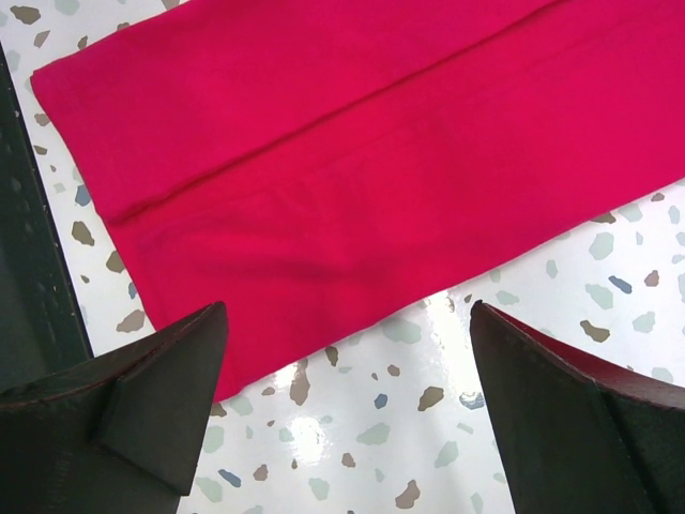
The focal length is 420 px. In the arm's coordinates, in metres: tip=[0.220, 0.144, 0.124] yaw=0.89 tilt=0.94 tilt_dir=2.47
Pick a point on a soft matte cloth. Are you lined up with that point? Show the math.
Soft matte cloth: pixel (313, 165)
Going straight down, the gripper lands at: (351, 303)
Gap right in the image ≈ -0.024 m
Gap up in the image ≈ 0.087 m
Image right, in the arm's axes = (cos(yaw), sin(yaw)) = (cos(0.89), sin(0.89)) = (0.629, 0.777)
Image up, in the arm's axes = (-sin(yaw), cos(yaw)) = (-0.777, 0.629)
Move = gap right * image right + gap up * image up = -0.024 * (0.629, 0.777) + 0.087 * (-0.777, 0.629) = (-0.083, 0.036) m
New position = tip + move = (0.220, 0.144) + (-0.083, 0.036) = (0.137, 0.180) m
Length of the move = sqrt((-0.083)^2 + 0.036^2) = 0.090 m
Lined up (within 0.02 m)? 0.090 >= 0.02, so no
